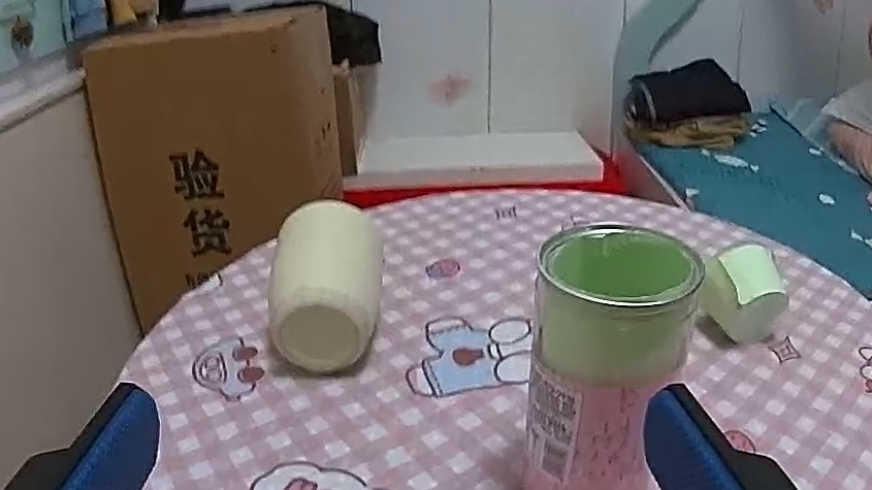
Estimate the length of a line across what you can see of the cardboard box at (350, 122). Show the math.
Real size ≈ 28.5 cm
Endpoints: (345, 62), (355, 174)
Apparent size = √((355 - 345)² + (174 - 62)²) = 112 px
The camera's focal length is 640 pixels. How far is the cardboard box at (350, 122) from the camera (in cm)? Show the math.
Depth = focal length × real size / apparent size = 640 × 28.5 / 112 = 162.9 cm
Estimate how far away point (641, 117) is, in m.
1.594
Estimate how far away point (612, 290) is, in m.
0.262
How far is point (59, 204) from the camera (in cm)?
105.0
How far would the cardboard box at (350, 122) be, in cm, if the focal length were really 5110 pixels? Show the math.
Depth = focal length × real size / apparent size = 5110 × 28.5 / 112 = 1300.3 cm
